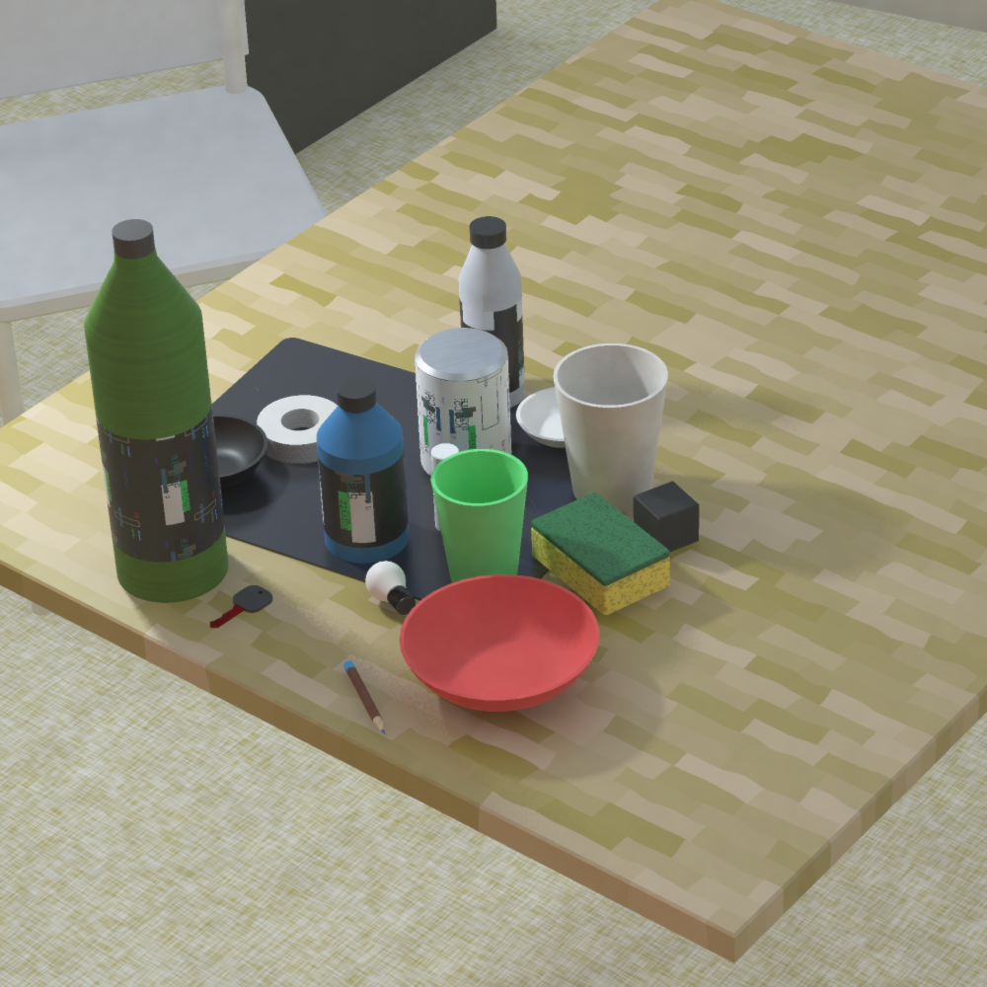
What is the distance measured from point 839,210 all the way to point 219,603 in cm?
76.7

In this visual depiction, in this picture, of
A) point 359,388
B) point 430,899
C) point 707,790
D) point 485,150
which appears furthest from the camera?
point 430,899

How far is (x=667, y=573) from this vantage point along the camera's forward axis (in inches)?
95.38

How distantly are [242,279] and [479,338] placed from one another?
369mm

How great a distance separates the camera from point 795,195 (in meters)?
2.902

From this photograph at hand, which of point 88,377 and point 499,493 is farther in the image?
point 88,377

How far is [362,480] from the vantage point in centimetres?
242.3

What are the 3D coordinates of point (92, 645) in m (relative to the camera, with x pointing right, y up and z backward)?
(-0.490, -0.186, -3.852)

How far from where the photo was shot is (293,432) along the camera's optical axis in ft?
8.481

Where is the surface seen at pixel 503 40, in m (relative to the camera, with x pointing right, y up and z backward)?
(0.017, 0.728, -5.072)

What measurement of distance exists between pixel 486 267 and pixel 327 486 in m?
0.246

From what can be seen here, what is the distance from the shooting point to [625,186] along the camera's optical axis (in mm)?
2926

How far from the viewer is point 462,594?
2388mm

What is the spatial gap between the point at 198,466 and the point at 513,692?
0.295 metres

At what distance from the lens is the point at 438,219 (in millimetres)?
2890

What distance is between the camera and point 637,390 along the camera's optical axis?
2.519 meters

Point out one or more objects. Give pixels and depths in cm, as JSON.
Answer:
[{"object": "bulb", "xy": [390, 586], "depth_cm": 240.7}, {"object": "can", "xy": [462, 392], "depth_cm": 248.9}]

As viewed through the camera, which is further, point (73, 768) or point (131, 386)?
point (73, 768)
